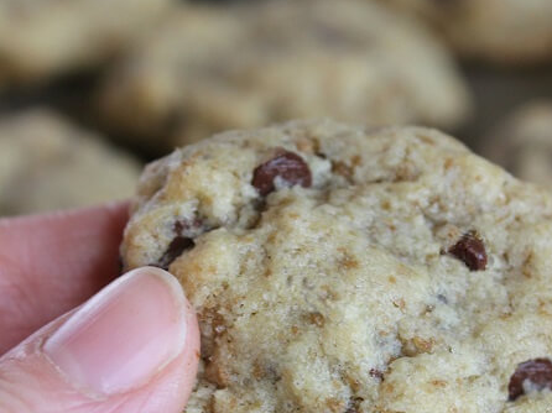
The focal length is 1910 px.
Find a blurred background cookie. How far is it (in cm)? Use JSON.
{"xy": [281, 68], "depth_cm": 34.0}
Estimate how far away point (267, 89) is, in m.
0.34
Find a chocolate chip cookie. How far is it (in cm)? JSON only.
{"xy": [378, 398], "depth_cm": 20.6}
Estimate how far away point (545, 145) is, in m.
0.32
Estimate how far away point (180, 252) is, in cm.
21.7
